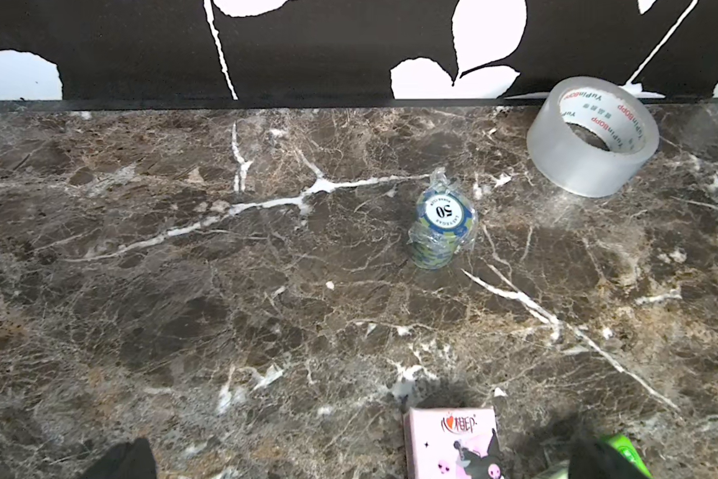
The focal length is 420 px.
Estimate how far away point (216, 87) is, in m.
0.406
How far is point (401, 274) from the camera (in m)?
0.320
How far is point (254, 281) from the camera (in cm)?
30.3
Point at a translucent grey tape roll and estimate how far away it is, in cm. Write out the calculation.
Position in the image: (591, 104)
Opposite edges: (554, 183), (626, 92)
Size in pixels = sqrt((626 - 554)^2 + (183 - 92)^2) = 116 px
Actual size ≈ 10.8 cm
Distance = focal length * actual size / size in pixels = 420 * 10.8 / 116 = 39.1 cm
